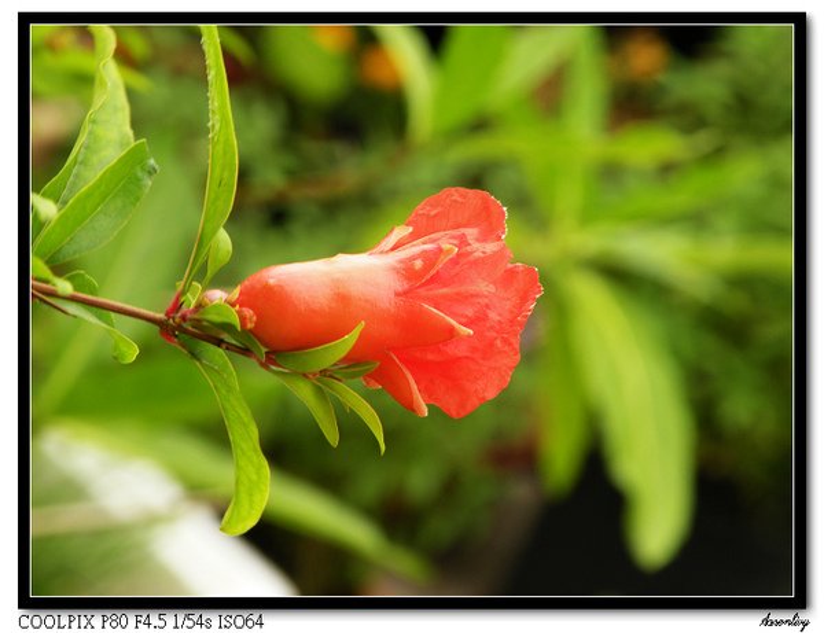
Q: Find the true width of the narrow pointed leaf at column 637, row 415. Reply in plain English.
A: Roughly 1.1 inches.
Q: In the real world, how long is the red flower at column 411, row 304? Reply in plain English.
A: around 1.8 inches
